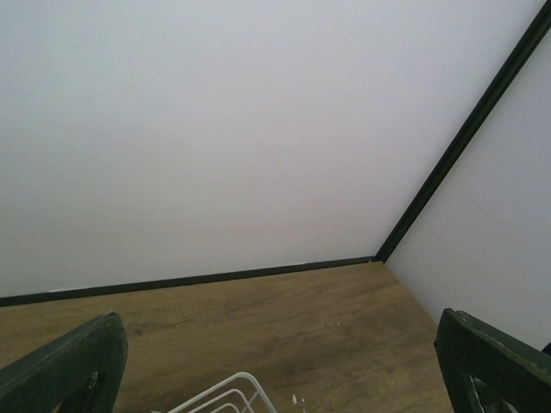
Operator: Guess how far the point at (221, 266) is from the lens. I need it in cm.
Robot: 79.1cm
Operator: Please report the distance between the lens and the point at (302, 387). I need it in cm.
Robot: 61.7cm
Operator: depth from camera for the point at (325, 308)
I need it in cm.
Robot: 80.2cm
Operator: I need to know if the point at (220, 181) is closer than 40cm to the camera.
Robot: no
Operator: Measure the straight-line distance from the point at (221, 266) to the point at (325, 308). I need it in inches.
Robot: 10.4in
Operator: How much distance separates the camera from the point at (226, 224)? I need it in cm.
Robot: 71.6cm
